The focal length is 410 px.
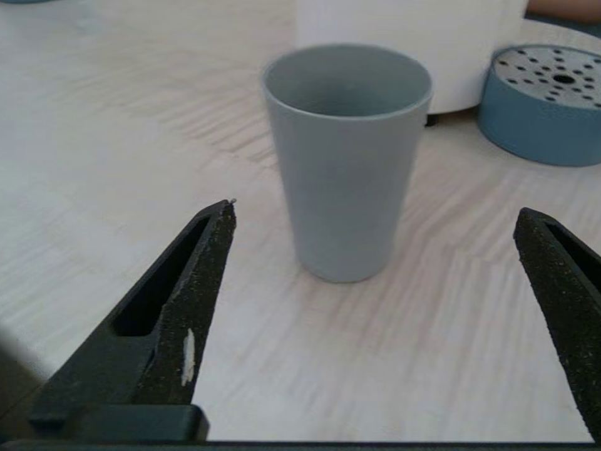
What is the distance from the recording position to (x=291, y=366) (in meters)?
0.21

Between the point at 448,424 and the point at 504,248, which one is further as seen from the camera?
the point at 504,248

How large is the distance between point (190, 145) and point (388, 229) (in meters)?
0.23

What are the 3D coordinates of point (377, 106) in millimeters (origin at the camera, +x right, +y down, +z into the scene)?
(43, -66, 222)

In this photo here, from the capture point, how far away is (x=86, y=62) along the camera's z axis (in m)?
0.55

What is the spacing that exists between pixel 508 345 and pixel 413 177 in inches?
6.12

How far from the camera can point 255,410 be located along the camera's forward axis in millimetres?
196

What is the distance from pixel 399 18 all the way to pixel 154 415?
0.32m

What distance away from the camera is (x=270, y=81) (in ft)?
0.65

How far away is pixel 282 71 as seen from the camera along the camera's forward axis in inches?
8.01

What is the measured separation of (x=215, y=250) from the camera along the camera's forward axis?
0.12m

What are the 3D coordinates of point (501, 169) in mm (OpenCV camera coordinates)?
(166, -47, 322)

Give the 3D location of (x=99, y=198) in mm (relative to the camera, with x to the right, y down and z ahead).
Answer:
(-157, -21, 333)

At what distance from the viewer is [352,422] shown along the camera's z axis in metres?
0.19

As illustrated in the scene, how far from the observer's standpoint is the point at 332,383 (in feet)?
0.67

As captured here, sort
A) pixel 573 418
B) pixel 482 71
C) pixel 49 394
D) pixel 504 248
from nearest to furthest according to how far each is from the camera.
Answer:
pixel 49 394 → pixel 573 418 → pixel 504 248 → pixel 482 71

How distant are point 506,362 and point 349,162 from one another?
133mm

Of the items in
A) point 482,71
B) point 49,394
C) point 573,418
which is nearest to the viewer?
point 49,394

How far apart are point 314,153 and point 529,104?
0.720ft

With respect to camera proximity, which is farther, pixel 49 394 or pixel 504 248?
pixel 504 248

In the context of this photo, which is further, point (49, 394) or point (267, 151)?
point (267, 151)

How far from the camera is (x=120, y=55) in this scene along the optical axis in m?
0.57
